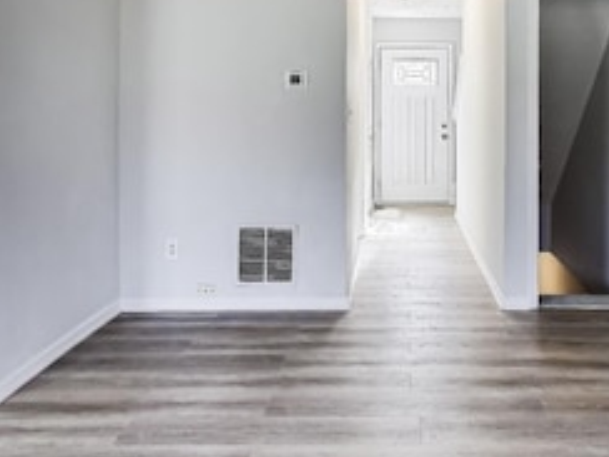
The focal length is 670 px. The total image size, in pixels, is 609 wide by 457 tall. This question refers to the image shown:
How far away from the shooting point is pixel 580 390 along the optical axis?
2.80 meters

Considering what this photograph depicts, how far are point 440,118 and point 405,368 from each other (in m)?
5.41

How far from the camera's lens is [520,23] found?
361 centimetres

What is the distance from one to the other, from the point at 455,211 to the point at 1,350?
17.5 feet

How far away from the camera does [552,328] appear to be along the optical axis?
3.59 m

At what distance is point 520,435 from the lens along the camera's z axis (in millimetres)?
2470

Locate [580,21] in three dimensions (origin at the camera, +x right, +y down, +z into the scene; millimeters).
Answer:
(2008, -1499, 4447)

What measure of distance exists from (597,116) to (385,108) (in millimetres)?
3562

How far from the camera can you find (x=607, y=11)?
432cm

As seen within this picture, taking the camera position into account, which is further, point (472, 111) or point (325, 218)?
point (472, 111)

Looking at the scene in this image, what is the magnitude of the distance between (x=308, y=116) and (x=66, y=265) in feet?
4.89

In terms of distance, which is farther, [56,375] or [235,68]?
[235,68]

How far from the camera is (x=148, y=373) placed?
10.6 feet

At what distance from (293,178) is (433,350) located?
1303 millimetres

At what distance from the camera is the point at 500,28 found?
3.80m

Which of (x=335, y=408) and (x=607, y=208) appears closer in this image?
(x=335, y=408)

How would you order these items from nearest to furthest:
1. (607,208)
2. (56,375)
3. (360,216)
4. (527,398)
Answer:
(527,398) < (56,375) < (607,208) < (360,216)

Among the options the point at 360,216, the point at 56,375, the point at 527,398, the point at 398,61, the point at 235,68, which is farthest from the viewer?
the point at 398,61

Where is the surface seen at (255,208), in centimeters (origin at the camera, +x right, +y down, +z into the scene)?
(-26, -14, 404)

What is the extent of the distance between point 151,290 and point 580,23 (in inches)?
134

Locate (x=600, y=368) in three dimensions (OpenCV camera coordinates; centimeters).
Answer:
(137, 63, 301)

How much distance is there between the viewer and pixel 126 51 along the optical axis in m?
3.97

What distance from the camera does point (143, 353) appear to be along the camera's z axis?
3.50m
